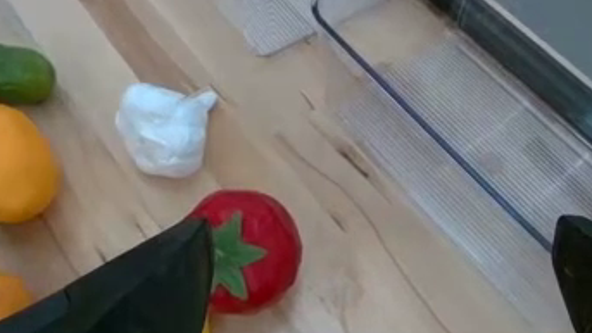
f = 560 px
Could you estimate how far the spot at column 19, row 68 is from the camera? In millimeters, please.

~375 mm

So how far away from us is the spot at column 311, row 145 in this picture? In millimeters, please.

~381 mm

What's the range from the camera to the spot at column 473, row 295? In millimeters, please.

~330 mm

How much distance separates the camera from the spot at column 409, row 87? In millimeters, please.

~404 mm

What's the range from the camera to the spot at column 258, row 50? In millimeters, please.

~420 mm

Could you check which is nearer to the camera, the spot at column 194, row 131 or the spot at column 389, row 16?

The spot at column 194, row 131

